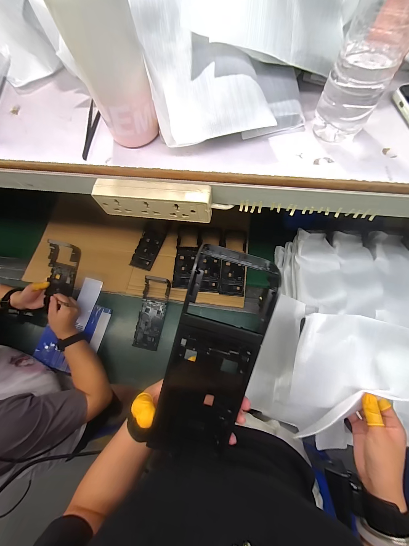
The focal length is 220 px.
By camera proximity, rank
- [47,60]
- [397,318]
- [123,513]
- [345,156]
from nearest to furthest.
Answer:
[123,513]
[345,156]
[47,60]
[397,318]

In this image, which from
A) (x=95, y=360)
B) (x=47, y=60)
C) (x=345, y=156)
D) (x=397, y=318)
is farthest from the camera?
(x=95, y=360)

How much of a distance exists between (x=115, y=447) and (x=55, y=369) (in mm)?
494

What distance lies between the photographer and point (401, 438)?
0.299 metres

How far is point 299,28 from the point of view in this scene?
0.269 metres

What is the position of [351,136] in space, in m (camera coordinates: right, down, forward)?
(0.195, -0.181, 0.289)

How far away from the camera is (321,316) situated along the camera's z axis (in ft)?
0.980

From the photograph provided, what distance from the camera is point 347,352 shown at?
319 millimetres

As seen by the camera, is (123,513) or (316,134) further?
(316,134)

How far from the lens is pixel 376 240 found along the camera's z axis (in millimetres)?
541

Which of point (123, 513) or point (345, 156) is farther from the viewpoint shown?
point (345, 156)

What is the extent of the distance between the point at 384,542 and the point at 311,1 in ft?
2.273

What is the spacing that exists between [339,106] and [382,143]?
0.261 ft

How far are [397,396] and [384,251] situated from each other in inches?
14.47

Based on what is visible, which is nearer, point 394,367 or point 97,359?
point 394,367

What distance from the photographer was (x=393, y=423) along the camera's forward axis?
310 mm

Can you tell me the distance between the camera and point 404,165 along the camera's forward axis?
0.871 ft

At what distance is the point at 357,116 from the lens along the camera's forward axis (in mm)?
259

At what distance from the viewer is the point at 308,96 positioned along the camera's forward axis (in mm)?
321

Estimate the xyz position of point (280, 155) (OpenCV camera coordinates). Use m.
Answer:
(0.101, -0.157, 0.289)

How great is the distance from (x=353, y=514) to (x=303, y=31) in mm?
634

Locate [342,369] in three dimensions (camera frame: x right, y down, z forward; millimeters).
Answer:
(202, 140, 319)

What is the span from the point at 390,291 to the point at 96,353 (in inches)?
31.70
